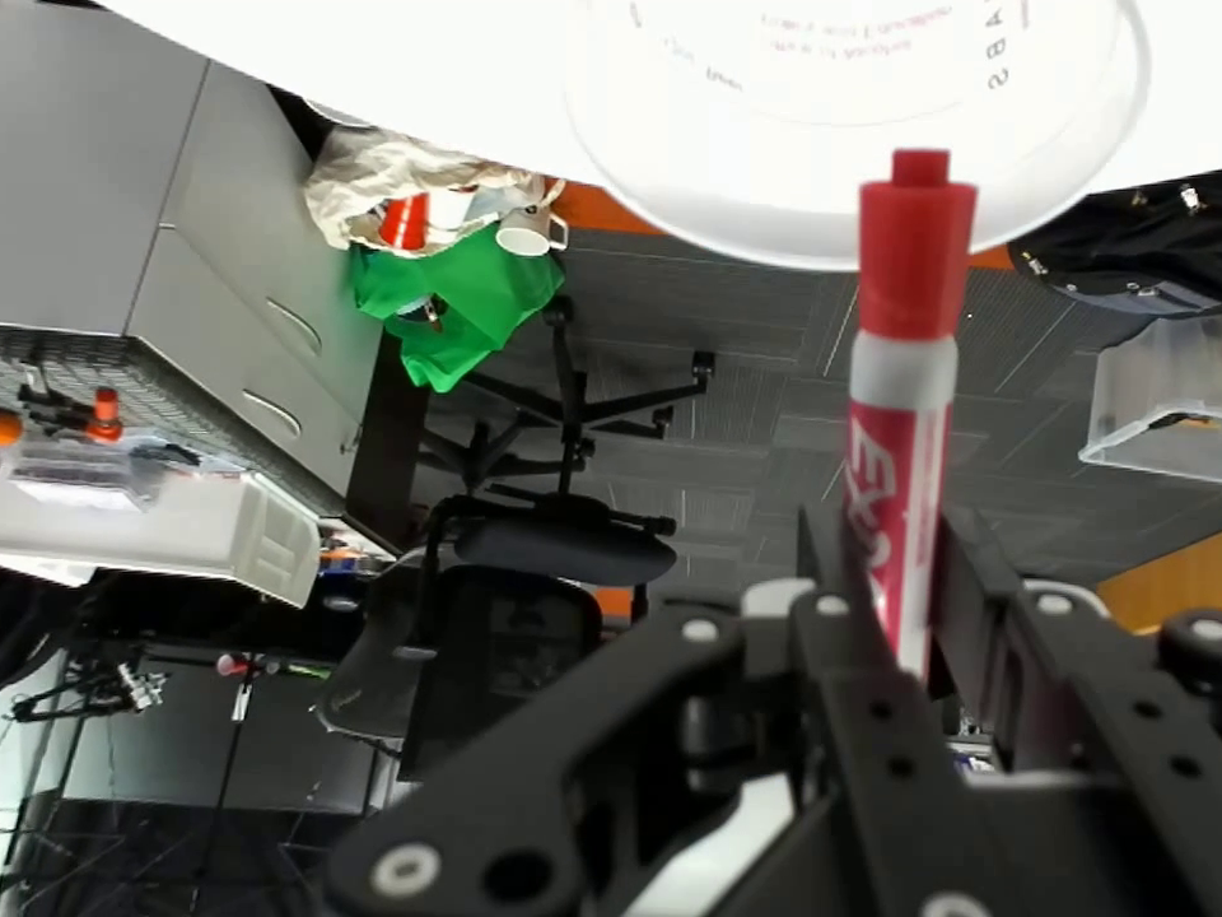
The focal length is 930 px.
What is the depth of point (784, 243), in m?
0.189
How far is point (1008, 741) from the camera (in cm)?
13.2
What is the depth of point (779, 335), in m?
2.251
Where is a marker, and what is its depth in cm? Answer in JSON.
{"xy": [906, 371], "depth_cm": 14.7}
